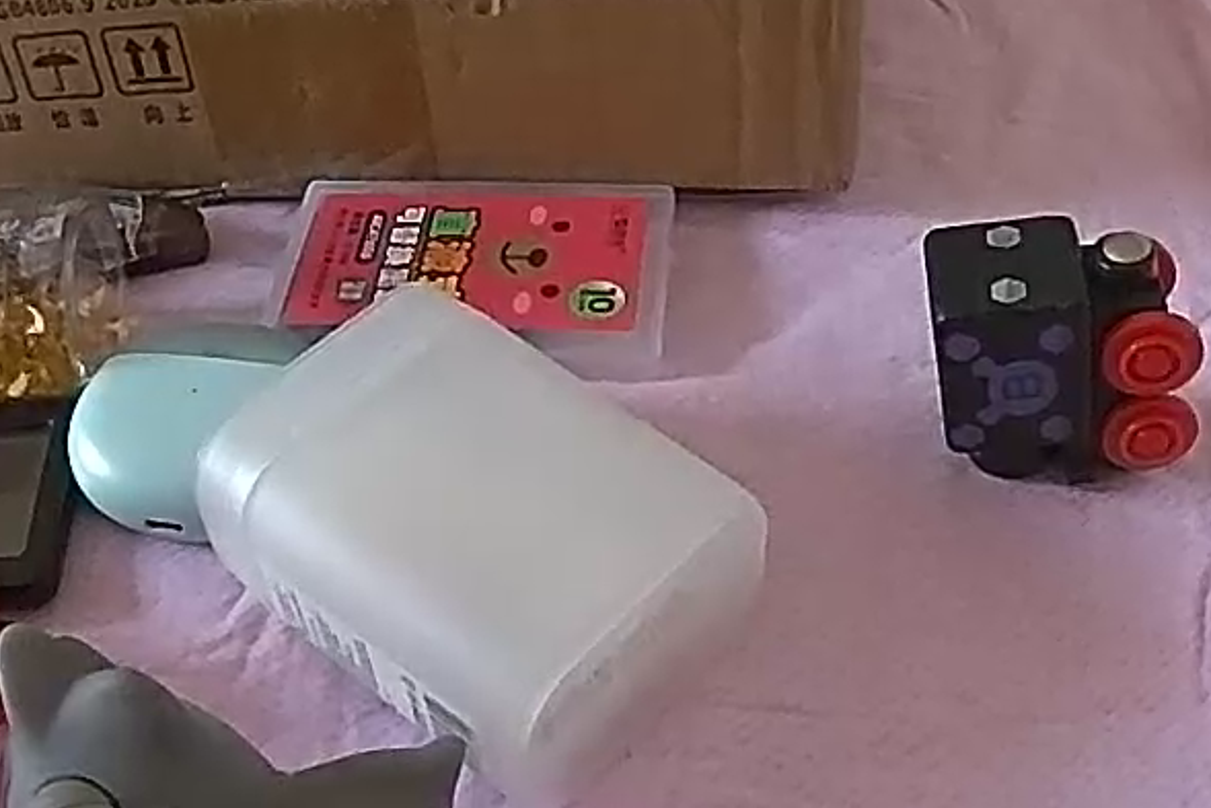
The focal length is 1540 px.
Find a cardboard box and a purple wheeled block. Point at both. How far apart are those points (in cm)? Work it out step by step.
Cardboard box: at (393, 60), depth ≈ 33.0 cm
Purple wheeled block: at (1061, 358), depth ≈ 27.9 cm
Difference in the image plane ≈ 15.4 cm
Depth difference = 33.0 − 27.9 = 5.1 cm
Straight-line distance = √(difference in the image plane² + depth difference²) = √(15.4² + 5.1²) = 16.2 cm
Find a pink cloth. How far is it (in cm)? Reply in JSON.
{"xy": [1072, 718], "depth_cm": 27.0}
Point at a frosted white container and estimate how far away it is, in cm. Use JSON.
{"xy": [486, 523], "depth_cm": 24.8}
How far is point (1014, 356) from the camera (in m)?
0.279
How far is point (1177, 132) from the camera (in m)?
0.384
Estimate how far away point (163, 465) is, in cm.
28.5
